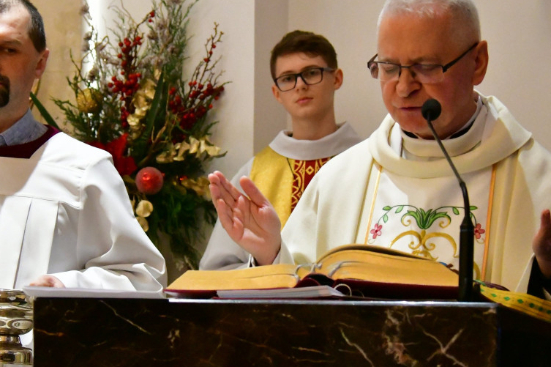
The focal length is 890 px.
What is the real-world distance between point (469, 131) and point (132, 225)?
1118mm

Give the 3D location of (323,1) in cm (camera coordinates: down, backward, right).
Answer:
(-101, -494, 26)

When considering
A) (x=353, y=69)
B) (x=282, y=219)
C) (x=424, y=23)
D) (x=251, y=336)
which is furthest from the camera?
(x=353, y=69)

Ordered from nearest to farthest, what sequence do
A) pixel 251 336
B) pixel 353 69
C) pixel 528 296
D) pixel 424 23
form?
1. pixel 251 336
2. pixel 528 296
3. pixel 424 23
4. pixel 353 69

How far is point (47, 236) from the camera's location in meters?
2.84

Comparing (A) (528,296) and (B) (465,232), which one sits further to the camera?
(A) (528,296)

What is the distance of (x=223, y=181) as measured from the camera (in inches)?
85.2

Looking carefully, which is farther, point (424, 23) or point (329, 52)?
point (329, 52)

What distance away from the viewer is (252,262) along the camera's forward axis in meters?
2.30

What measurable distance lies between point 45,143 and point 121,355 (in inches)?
67.1

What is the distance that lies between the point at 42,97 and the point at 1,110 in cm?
196

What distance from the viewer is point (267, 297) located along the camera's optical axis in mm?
1491

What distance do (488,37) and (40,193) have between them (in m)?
2.64

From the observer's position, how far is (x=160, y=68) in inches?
176

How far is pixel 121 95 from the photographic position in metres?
4.37

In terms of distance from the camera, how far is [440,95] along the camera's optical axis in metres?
2.52

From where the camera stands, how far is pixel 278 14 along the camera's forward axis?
15.9 ft

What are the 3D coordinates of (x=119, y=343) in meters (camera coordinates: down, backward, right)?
(0.27, -1.48, -0.26)

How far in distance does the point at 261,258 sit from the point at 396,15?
799 millimetres

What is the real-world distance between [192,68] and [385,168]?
2046mm

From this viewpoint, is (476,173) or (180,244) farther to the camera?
(180,244)

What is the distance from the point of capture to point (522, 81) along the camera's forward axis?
4514mm

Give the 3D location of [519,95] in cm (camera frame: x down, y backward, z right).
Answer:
(-44, -451, 122)
